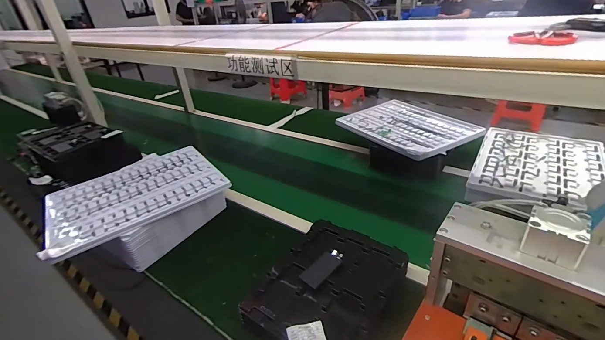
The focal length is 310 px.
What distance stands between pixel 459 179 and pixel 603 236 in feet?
1.51

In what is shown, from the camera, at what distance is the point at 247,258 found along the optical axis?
2.375ft

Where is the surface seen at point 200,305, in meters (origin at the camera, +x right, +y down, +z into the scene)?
(-0.209, 0.278, 0.633)

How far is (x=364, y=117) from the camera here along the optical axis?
1.16 m

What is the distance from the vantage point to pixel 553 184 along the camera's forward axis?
74.6 cm

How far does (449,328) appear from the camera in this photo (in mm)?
422

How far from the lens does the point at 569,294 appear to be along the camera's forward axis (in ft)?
1.09

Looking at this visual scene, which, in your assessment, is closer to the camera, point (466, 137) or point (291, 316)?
point (291, 316)

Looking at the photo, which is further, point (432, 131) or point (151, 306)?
point (432, 131)

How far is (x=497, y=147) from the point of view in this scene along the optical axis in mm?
920

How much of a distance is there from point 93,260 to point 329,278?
0.49 meters

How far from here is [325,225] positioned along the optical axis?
72.0 cm

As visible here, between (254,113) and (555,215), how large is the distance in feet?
5.44

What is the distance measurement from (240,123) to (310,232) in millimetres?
1161

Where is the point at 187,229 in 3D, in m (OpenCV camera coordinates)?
(-0.296, 0.152, 0.793)

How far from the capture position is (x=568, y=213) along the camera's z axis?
34.8 cm

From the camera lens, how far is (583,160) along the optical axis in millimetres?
824

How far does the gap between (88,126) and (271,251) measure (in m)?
0.88

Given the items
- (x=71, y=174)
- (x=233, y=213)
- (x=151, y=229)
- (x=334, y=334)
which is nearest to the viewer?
(x=334, y=334)

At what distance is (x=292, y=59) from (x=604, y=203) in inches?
23.10

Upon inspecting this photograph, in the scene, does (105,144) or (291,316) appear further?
(105,144)

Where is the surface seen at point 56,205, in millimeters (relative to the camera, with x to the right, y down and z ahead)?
(-632, 90, 792)

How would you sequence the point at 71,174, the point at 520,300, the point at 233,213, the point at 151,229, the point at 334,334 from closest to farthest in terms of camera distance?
1. the point at 520,300
2. the point at 334,334
3. the point at 151,229
4. the point at 233,213
5. the point at 71,174
